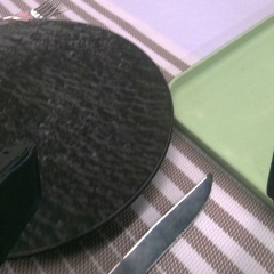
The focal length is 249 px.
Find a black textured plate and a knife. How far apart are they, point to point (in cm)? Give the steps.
Black textured plate: at (29, 108), depth ≈ 19.4 cm
Knife: at (165, 227), depth ≈ 15.6 cm
Difference in the image plane ≈ 13.0 cm
Depth difference = 19.4 - 15.6 = 3.8 cm
Straight-line distance = √(difference in the image plane² + depth difference²) = √(13.0² + 3.8²) = 13.5 cm
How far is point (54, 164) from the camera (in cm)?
16.6
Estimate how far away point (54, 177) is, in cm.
16.0
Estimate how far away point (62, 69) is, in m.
0.216
